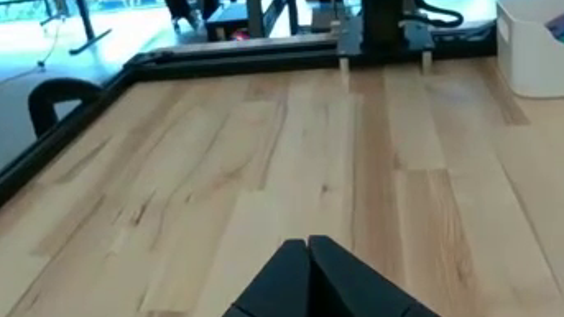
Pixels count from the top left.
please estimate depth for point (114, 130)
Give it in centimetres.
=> That's 65.5 centimetres.
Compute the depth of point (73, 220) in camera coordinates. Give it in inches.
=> The depth is 18.4 inches.
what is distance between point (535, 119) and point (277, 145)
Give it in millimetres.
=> Looks like 261 millimetres.
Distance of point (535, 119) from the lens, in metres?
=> 0.546 metres.
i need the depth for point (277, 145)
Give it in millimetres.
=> Close to 559 millimetres.
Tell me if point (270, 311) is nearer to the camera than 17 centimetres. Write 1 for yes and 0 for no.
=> 1
